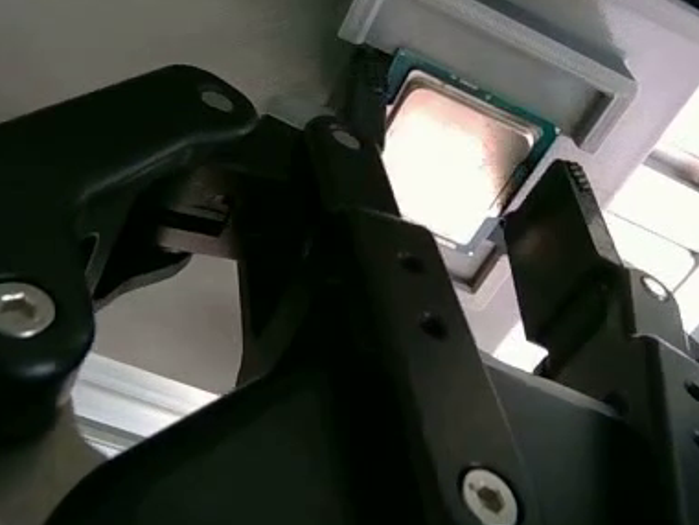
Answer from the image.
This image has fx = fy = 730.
Query: If you measured straight from the spot at pixel (50, 244) to the spot at pixel (591, 28) with a ruler, what would you get? Tell me briefly.
Result: 11.2 cm
Query: camera to the spot at pixel (184, 10) distance pls
Tell me briefly.
Result: About 14.6 cm.
Query: Measure the spot at pixel (184, 10) to the spot at pixel (21, 231), straight line. Answer in a sentence.
Result: The distance is about 8.5 cm.
